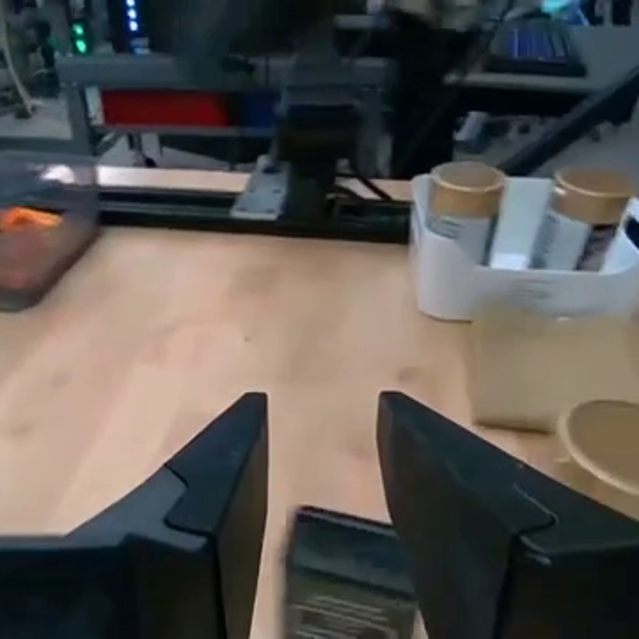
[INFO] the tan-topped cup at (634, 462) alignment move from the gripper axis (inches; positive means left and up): [-5.5, -3.0]
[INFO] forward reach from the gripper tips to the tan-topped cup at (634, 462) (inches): 4.0
